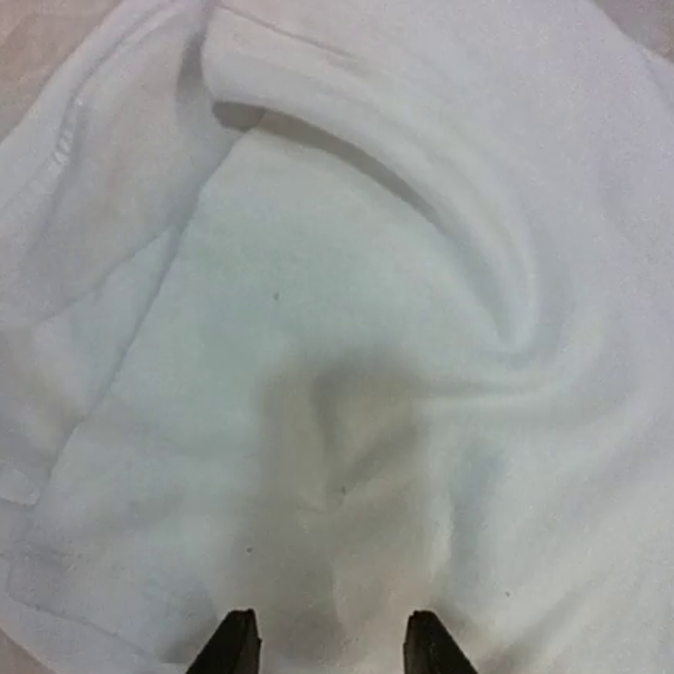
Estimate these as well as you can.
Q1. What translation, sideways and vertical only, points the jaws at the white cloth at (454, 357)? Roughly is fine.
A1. 31 mm to the right and 34 mm up.

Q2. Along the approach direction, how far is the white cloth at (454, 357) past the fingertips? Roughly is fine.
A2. 56 mm.

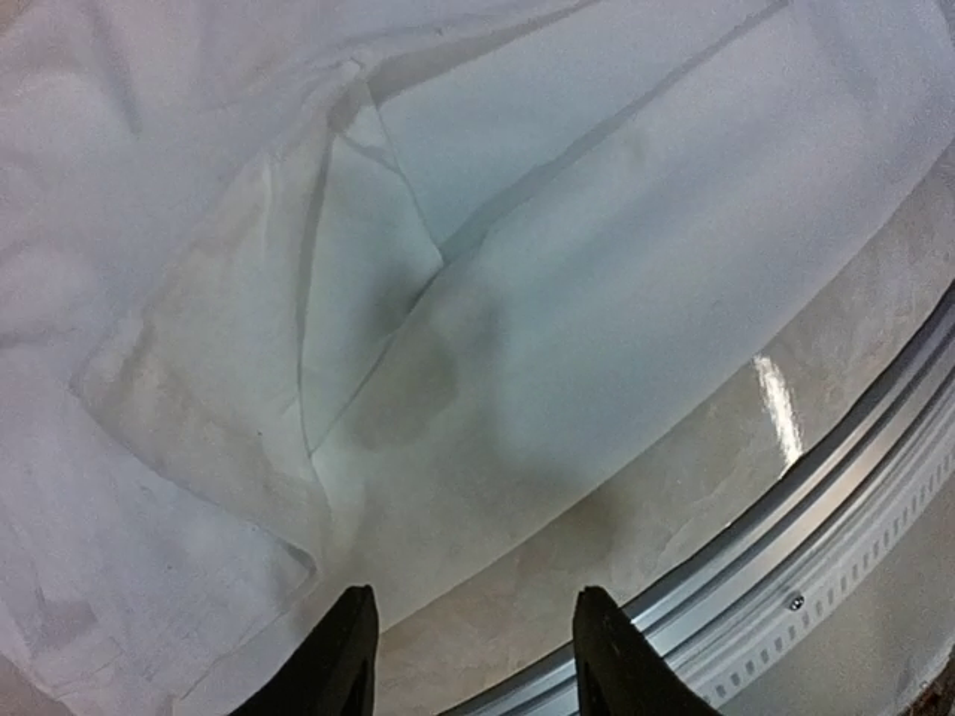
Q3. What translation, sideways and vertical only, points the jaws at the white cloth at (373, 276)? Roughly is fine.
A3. 29 mm to the left and 46 mm up.

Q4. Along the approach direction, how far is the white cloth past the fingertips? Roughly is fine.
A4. 77 mm.

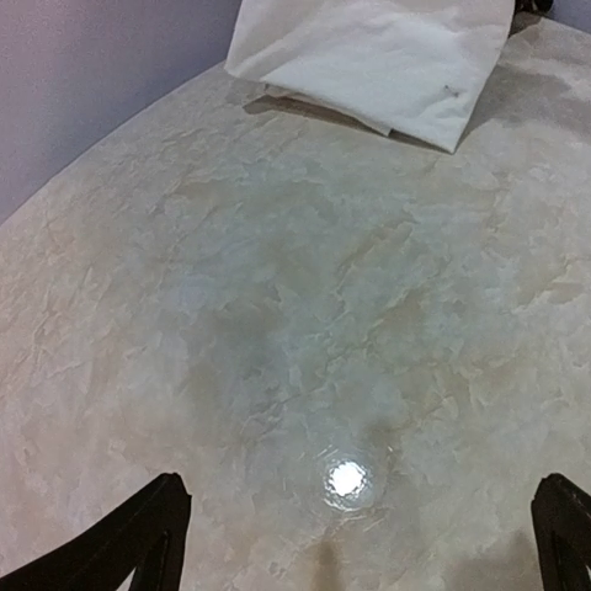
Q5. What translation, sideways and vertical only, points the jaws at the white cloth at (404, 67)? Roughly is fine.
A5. 38 mm to the right and 124 mm up.

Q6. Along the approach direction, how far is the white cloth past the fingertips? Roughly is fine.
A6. 314 mm.

